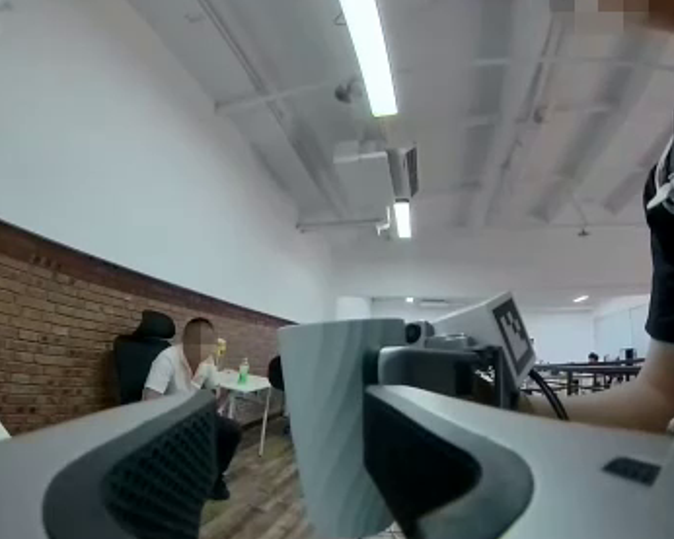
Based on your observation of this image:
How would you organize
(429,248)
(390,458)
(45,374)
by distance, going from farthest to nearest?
(429,248), (45,374), (390,458)

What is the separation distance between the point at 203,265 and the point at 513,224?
4862 millimetres

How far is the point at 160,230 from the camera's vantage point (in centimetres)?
174.2

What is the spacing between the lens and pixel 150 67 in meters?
1.475

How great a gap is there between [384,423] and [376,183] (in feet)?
9.497

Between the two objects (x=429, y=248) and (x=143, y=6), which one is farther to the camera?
(x=429, y=248)

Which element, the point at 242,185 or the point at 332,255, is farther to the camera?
the point at 332,255

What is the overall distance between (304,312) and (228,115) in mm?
2965

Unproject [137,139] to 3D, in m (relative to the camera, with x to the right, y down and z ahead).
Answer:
(-1.234, -0.823, 1.478)

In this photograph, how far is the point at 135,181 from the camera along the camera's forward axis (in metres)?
1.504

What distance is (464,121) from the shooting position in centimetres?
271.6

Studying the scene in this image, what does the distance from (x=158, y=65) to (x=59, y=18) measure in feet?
2.550

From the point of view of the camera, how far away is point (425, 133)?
293.0 cm

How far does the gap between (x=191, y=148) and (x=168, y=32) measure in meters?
0.895

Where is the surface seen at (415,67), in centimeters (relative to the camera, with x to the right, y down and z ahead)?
(68.9, -163.1, 209.3)

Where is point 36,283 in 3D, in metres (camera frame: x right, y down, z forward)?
(-1.493, 0.092, 1.025)

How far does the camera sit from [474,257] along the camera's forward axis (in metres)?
4.766

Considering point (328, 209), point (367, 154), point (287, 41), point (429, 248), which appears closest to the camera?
point (287, 41)

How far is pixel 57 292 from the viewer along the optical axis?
3.755 feet

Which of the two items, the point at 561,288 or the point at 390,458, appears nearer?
the point at 390,458

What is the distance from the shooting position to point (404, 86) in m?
2.340

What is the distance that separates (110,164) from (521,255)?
5474mm

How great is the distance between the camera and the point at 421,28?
1.749 metres
